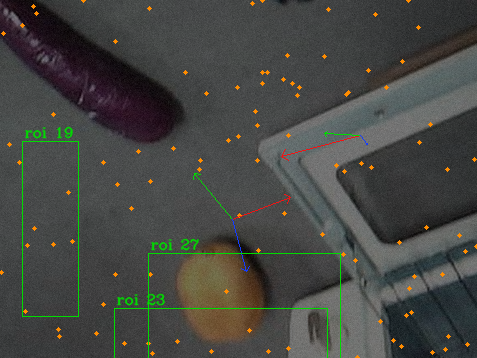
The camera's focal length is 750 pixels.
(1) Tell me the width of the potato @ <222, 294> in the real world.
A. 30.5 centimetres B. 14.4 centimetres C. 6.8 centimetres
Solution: C.
